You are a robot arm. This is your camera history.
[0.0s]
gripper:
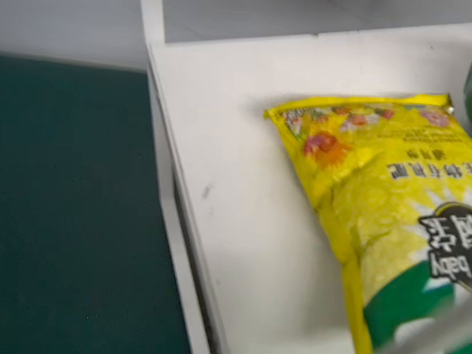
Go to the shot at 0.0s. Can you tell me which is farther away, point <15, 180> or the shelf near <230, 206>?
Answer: point <15, 180>
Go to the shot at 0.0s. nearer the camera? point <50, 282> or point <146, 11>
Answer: point <146, 11>
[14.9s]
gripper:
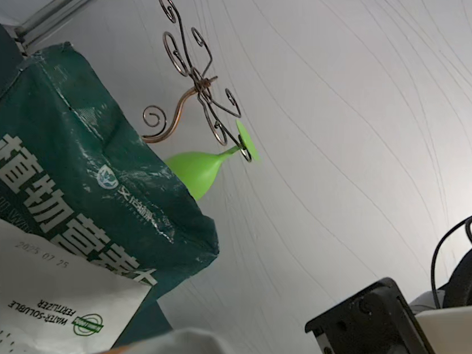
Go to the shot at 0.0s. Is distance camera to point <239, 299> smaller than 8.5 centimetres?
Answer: No
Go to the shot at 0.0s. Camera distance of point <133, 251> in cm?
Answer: 34.8
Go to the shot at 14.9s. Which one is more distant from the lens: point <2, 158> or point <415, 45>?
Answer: point <415, 45>
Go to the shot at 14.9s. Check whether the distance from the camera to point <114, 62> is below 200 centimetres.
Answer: Yes
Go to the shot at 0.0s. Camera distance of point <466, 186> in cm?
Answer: 14.2
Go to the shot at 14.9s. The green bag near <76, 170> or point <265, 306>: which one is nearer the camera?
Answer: green bag near <76, 170>
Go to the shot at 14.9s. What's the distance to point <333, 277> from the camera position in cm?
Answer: 75.7
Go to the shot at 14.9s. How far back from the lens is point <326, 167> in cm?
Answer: 74.1
